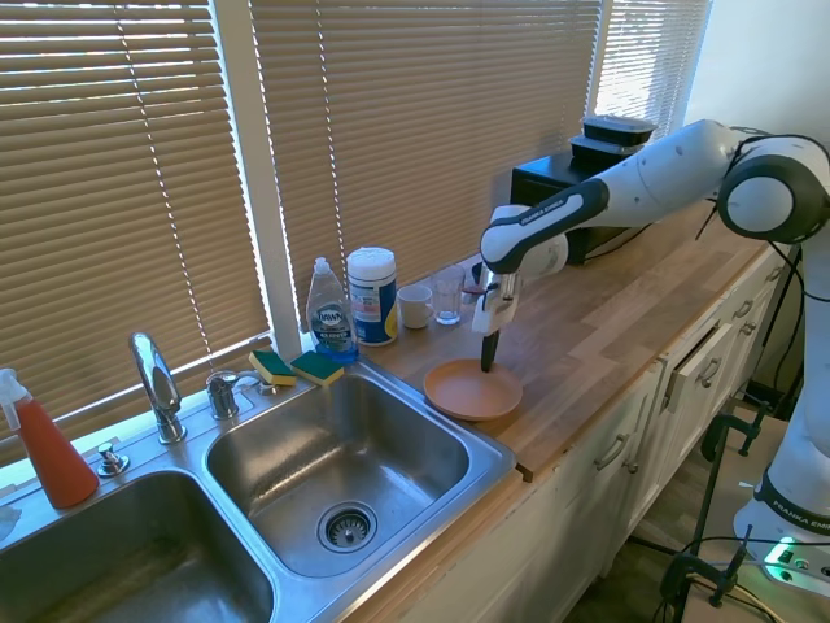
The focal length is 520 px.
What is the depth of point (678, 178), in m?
0.730
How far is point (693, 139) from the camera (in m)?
0.711
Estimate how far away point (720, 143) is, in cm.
69.6
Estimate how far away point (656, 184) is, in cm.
75.1
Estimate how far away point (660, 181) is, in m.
0.745
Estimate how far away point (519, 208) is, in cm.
101.4
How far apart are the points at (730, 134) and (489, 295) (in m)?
0.469
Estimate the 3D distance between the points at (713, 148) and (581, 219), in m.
0.197
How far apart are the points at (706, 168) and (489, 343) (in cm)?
51.9
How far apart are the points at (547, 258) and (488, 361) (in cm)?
26.8
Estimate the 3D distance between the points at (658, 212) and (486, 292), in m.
0.338
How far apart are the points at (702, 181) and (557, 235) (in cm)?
21.8
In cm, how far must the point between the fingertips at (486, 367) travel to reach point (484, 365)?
1.4
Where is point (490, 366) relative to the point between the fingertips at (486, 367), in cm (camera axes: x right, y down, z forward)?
0.7, -0.4, -1.3
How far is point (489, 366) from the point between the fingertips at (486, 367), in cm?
1.6
